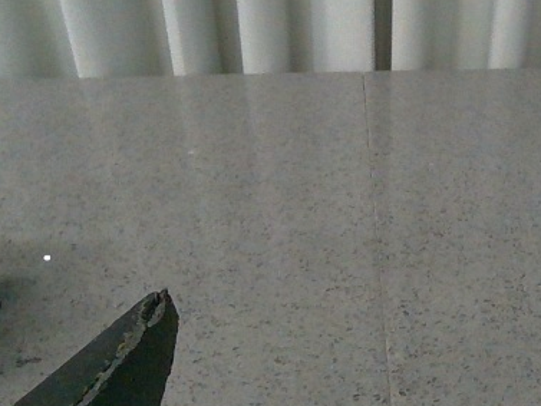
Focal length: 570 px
How far away does point 65,185 sit from the point where this was shot?
It's about 47.5 centimetres away.
Tell me the distance from the viewpoint to point 309,370.
Roughly 29.2 centimetres.
Tell me how far into the scene point 197,16 sits, measured from the camera.
Close to 67.0 centimetres.
